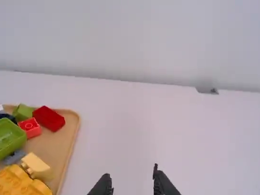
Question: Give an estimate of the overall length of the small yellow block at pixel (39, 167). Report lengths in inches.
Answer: Measured along its longest side, the small yellow block at pixel (39, 167) is about 2.2 in.

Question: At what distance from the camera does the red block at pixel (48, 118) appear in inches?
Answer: In camera coordinates, the red block at pixel (48, 118) has a depth of 15.0 in.

